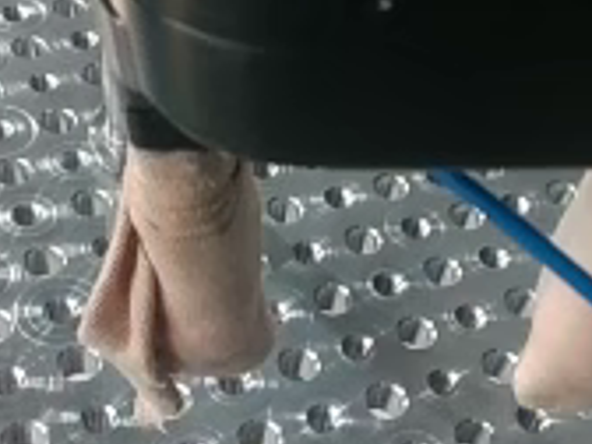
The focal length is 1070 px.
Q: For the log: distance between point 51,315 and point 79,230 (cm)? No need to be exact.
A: approx. 2 centimeters
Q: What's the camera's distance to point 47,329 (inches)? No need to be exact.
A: approx. 9 inches
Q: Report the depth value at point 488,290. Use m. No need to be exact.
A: approx. 0.25 meters
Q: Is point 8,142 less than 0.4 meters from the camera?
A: yes
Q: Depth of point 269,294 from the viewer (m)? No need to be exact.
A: approx. 0.24 meters
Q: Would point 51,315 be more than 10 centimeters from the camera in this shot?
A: yes
